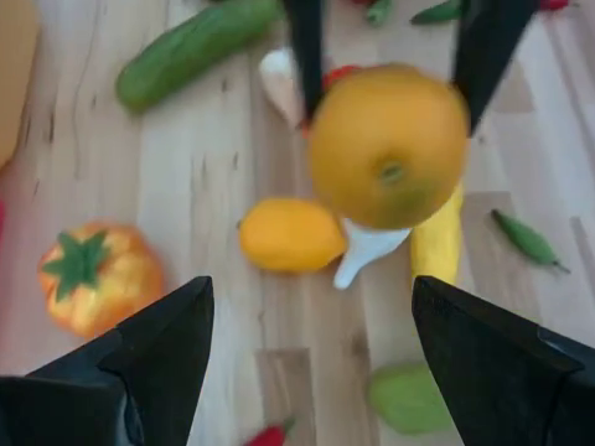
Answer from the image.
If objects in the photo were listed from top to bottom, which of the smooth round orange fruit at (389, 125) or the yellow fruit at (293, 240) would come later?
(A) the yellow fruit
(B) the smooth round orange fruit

(A)

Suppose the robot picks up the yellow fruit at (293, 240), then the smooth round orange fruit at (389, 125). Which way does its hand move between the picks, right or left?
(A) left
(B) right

(B)

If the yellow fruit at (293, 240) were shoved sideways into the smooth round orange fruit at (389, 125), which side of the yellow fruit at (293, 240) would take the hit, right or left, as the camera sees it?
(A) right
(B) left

(A)

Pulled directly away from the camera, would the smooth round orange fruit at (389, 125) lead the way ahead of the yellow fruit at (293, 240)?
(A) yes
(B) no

(B)

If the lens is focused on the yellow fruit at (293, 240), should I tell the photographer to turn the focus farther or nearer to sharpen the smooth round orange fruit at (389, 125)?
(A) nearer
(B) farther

(A)

